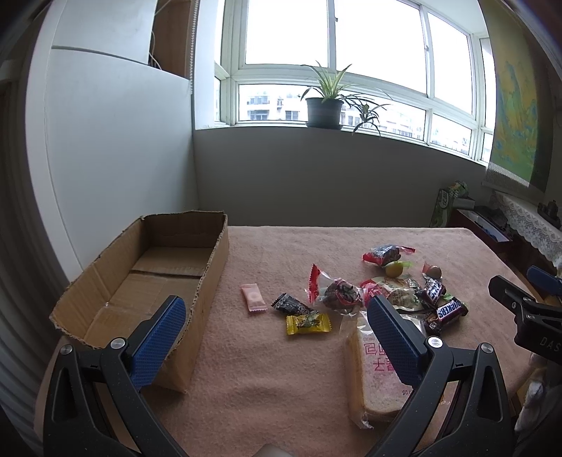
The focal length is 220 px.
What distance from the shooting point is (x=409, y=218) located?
885 millimetres

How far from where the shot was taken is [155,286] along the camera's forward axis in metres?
0.258

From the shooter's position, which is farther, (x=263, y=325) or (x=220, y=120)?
(x=220, y=120)

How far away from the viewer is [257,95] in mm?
1281

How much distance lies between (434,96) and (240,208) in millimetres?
1820

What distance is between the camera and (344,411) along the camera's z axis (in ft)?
0.430

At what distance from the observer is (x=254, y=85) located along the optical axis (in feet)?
4.067

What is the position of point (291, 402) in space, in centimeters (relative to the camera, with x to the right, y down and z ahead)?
(1.2, 14.3, 14.3)

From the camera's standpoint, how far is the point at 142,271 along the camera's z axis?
282 mm

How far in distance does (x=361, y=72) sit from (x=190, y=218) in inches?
63.72

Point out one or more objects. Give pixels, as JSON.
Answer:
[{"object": "corrugated cardboard box", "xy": [211, 274]}]

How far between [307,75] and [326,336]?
1.548 meters

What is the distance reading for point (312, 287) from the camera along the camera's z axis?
23.7 centimetres

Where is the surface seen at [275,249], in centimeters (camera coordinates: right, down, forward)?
(-0.2, 2.5, 35.5)

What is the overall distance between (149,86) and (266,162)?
49.4 cm

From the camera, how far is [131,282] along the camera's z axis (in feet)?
0.860

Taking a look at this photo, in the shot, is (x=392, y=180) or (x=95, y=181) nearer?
(x=95, y=181)

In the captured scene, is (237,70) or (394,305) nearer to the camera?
(394,305)
